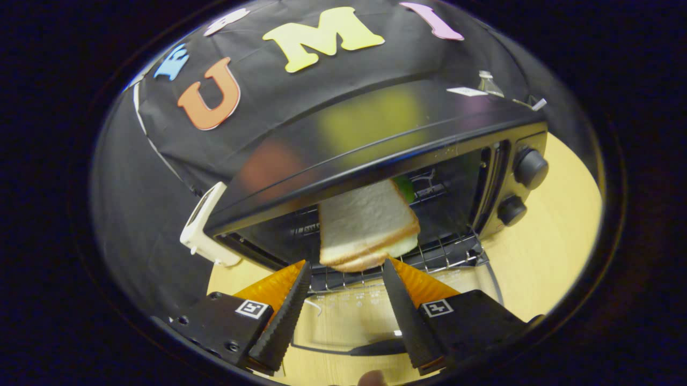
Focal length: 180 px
Q1. Point x=364, y=317 is how far from point x=378, y=238? Give it in centimetres. Tell me briefly.
A1. The distance separating point x=378, y=238 and point x=364, y=317 is roughly 13.8 cm.

Q2. how far is point x=227, y=272 from point x=332, y=219 in real life
Give it in centimetres. Tell me briefly.
A2. Measured in 3D, the distance from point x=332, y=219 to point x=227, y=272 is 38.3 cm.

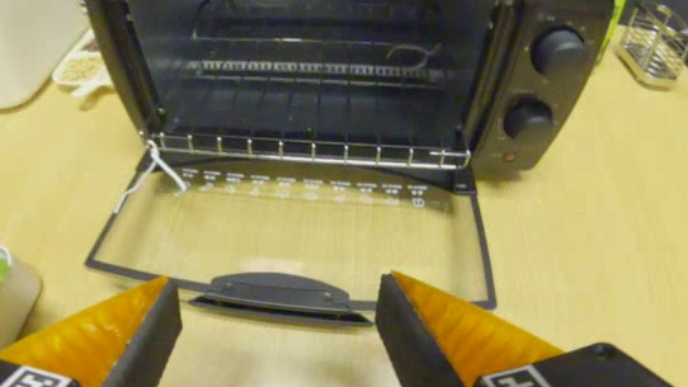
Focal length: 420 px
Q3. Point x=8, y=144 is how far from point x=502, y=222? Give it in centimetres. Tell me briefly.
A3. The distance separating point x=502, y=222 and point x=8, y=144 is roughly 48.9 cm.

Q4. how far is point x=543, y=113 from point x=358, y=297 in real life
Give it in centimetres. Tell me briefly.
A4. Measured in 3D, the distance from point x=358, y=297 to point x=543, y=113 is 18.4 cm.

